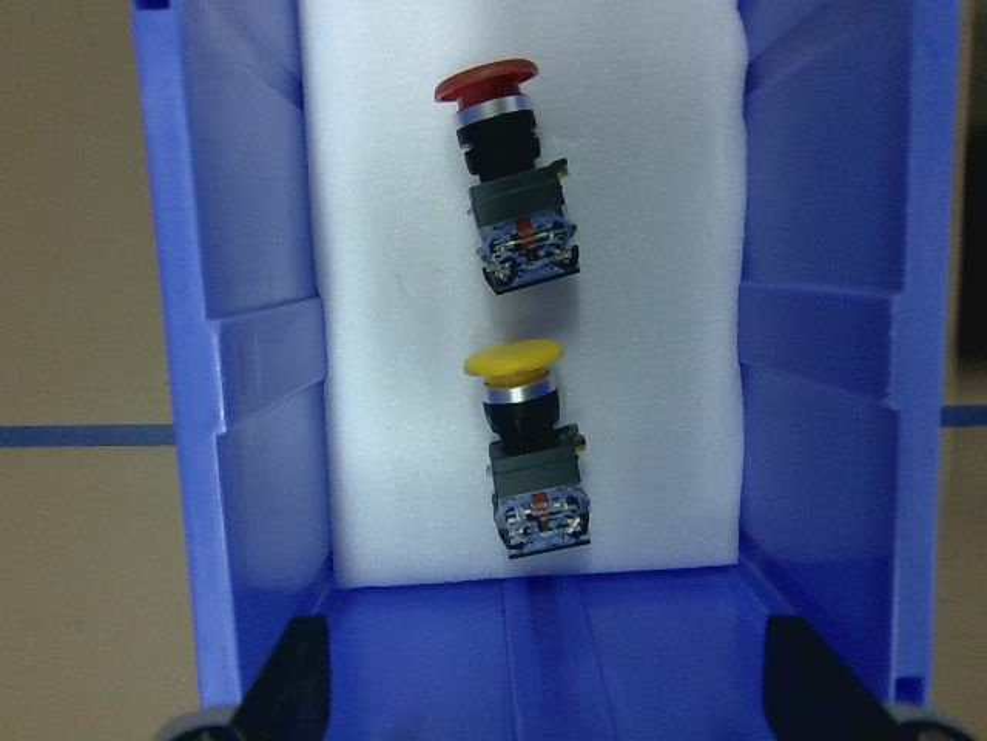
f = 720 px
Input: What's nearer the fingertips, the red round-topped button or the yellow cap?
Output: The yellow cap
